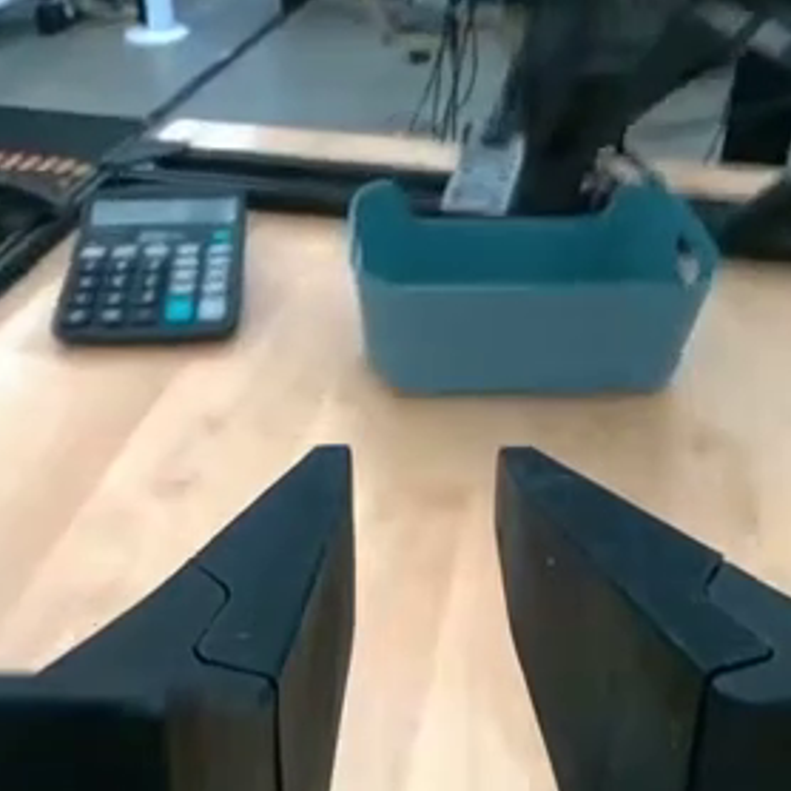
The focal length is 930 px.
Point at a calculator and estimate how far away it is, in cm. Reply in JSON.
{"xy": [155, 288], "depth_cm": 60.9}
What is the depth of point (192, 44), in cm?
425.9
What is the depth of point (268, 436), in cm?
51.2
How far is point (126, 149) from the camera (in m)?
0.811
